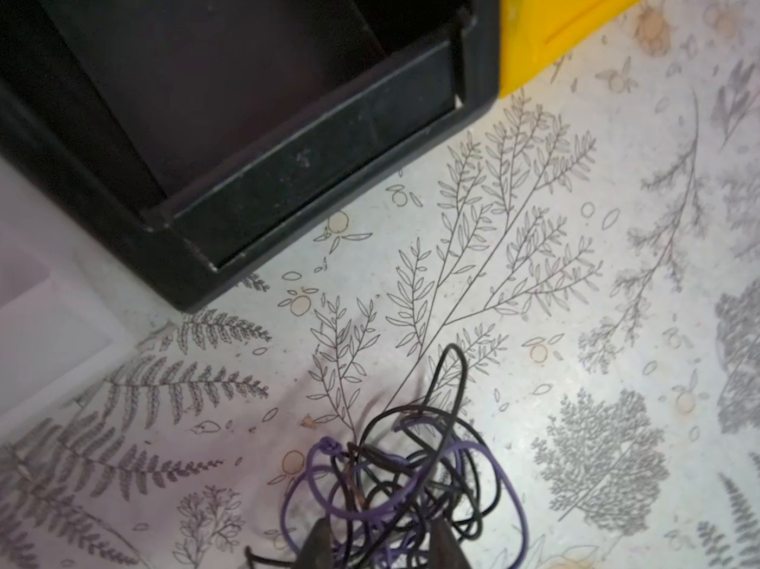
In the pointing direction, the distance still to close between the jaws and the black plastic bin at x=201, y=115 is 3.4 inches.
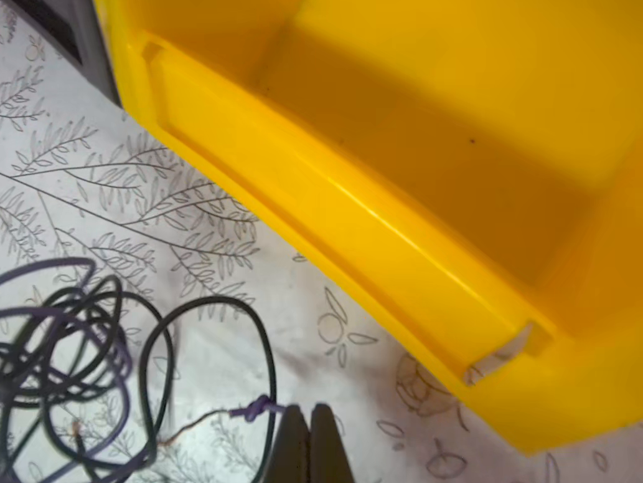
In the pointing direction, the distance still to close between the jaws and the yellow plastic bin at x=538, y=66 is 2.0 inches.
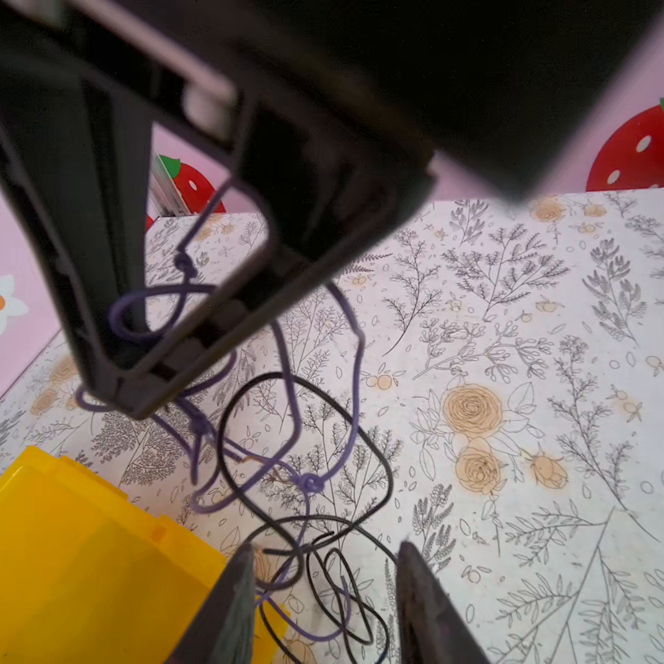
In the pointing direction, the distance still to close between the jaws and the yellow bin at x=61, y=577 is 3.6 inches.
